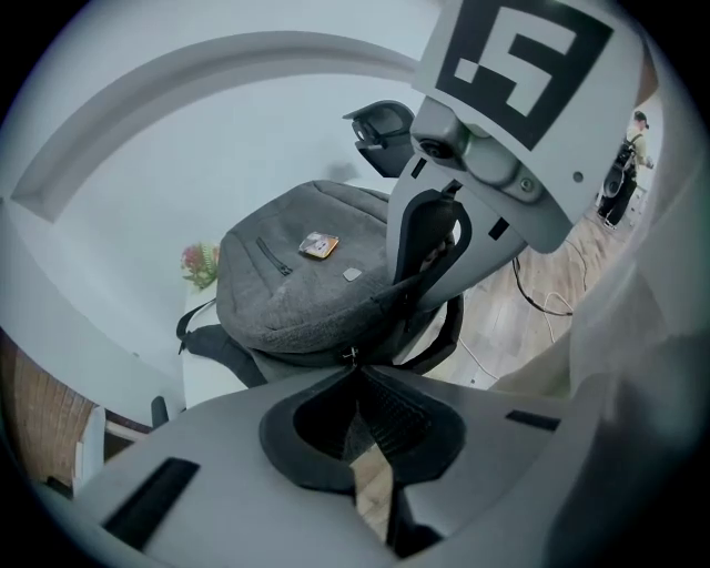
**From this vantage point, how far off is the small plant near column 200, row 263 (metres)?**
0.334 m

**what is distance between the small plant near column 200, row 263 and the point at column 303, row 163
Measure in metres.**
0.652 m

**Depth comparison between the point at column 378, row 171 and the point at column 462, row 279: which is farther?**
the point at column 378, row 171

**In this picture, how far from the camera is the point at column 392, row 384 (metres)?**
0.078 m

**Depth order question: does the point at column 216, row 216 come after the point at column 484, row 338 going away from the camera? Reply YES or NO.**
NO

**In terms of distance to the camera, which is greater: the point at column 314, row 335 or the point at column 303, row 163?**
the point at column 303, row 163

**What is the true 3D distance from the point at column 378, row 171 to the point at column 392, row 384 (metres)?**
1.049 m

**How distant is the point at column 462, row 279 from the point at column 216, row 216 (metres)?**
0.795 m

